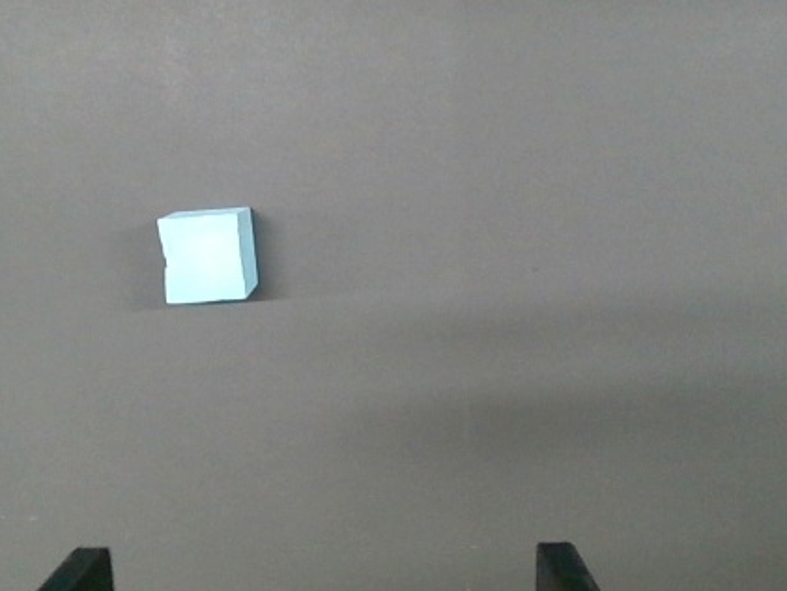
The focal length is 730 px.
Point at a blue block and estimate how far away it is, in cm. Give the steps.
Position in the image: (210, 255)
Edges: (204, 211), (212, 302)
Size in pixels = sqrt((212 - 204)^2 + (302 - 211)^2) = 91 px
True size: about 6.5 cm
Depth = focal length * true size / size in pixels = 730 * 6.5 / 91 = 52.1 cm
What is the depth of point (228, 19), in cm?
53.5
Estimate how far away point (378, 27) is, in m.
0.539
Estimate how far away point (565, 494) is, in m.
0.630
